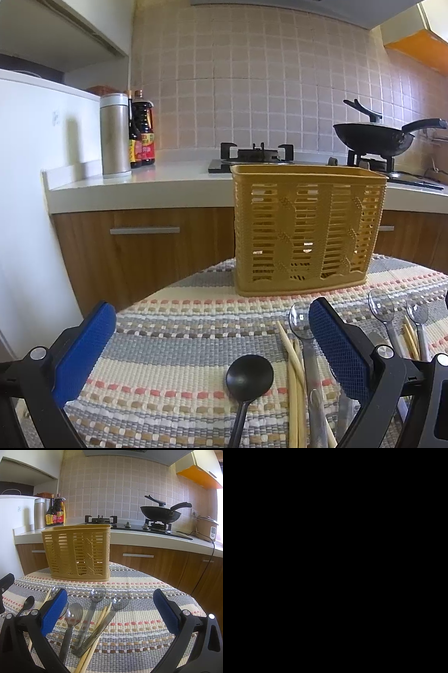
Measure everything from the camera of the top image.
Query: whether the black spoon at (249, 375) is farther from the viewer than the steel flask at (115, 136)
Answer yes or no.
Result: no
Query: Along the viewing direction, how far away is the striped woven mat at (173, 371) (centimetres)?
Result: 18 centimetres
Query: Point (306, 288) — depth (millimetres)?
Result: 279 millimetres
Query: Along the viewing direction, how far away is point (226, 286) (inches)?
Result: 12 inches
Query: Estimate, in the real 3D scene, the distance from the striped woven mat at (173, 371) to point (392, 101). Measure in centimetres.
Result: 137 centimetres
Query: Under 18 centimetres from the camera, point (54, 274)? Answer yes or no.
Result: no
